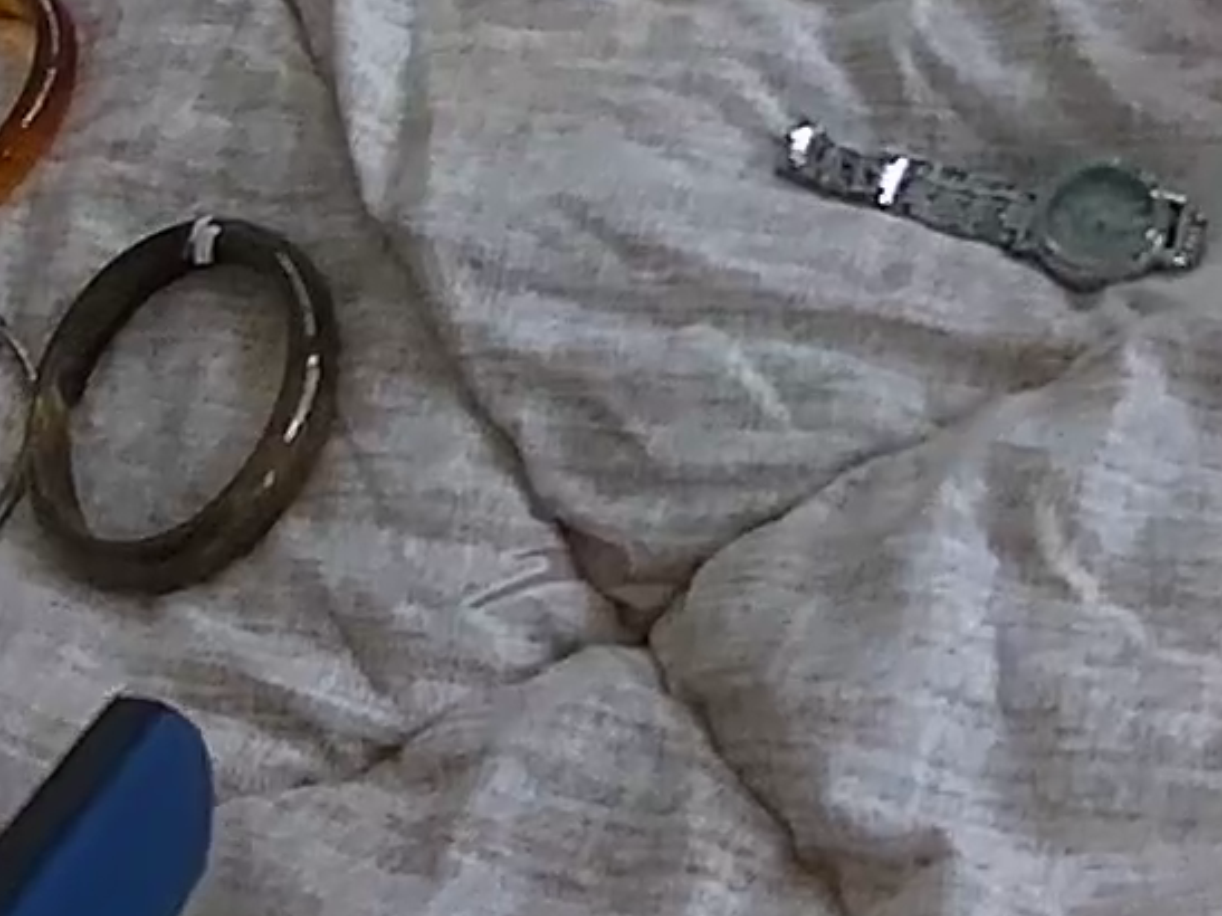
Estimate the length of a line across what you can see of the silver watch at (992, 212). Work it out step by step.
Physical span ~ 6.6 cm
Opposite edges: (813, 191), (1206, 239)
Apparent span = sqrt((1206 - 813)**2 + (239 - 191)**2) = 396 px
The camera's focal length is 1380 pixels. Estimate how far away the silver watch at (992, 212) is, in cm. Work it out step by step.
Depth = focal length * physical span / apparent span = 1380 * 6.6 / 396 = 23.0 cm
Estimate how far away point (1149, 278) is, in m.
0.214
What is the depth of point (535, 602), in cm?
20.9
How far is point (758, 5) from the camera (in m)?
0.259
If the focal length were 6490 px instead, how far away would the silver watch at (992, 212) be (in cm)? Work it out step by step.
Depth = focal length * physical span / apparent span = 6490 * 6.6 / 396 = 108.2 cm
